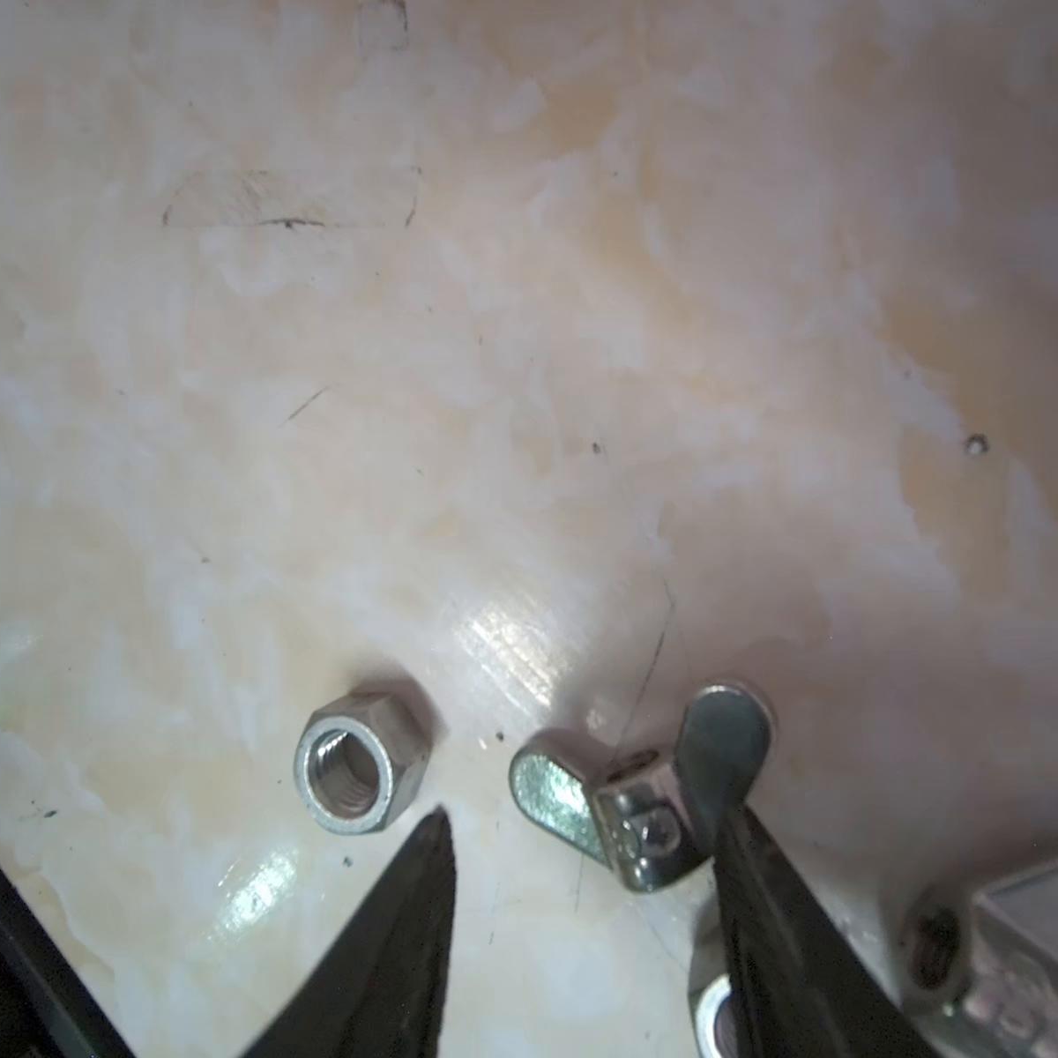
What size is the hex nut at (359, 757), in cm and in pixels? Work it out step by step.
Physical span ≈ 2.5 cm
Edge pixels: (332, 703), (391, 821)
Apparent span = √((391 − 332)² + (821 − 703)²) = 132 px
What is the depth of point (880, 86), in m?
0.103
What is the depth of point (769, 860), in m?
0.079
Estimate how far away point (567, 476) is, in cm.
12.0
